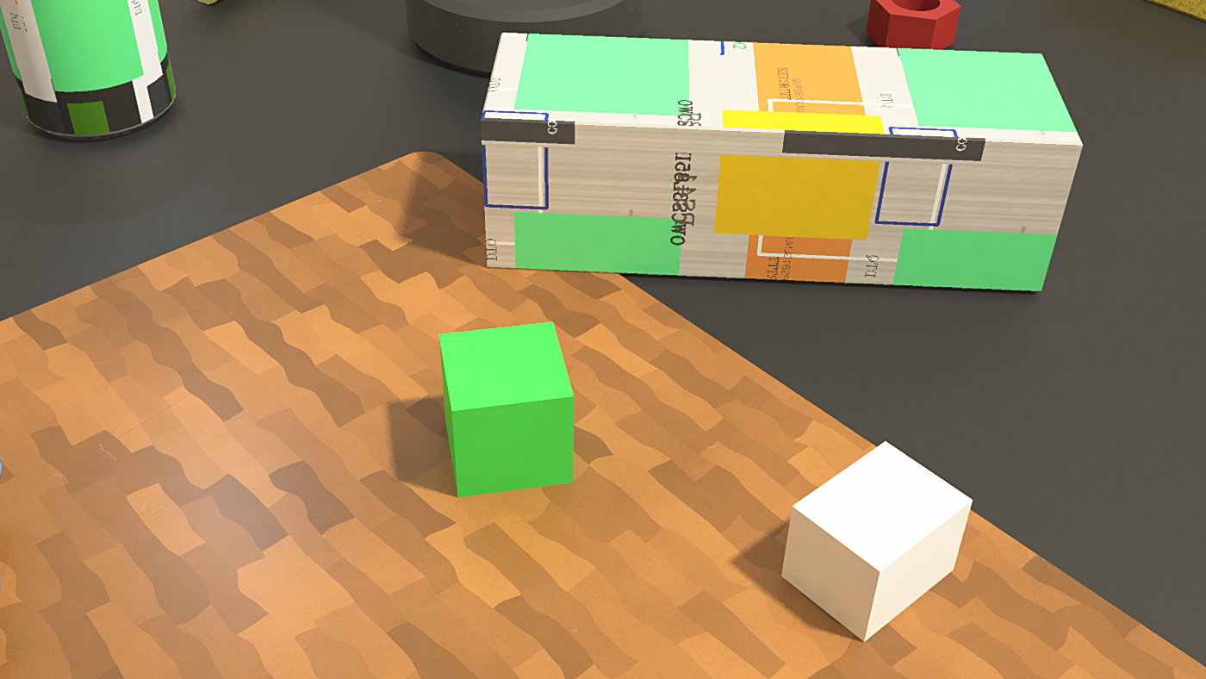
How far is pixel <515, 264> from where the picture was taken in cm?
Roughly 51.4 centimetres.

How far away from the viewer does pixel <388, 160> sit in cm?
Roughly 57.8 centimetres.

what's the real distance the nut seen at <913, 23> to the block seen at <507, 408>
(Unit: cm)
Roughly 36.0 centimetres.

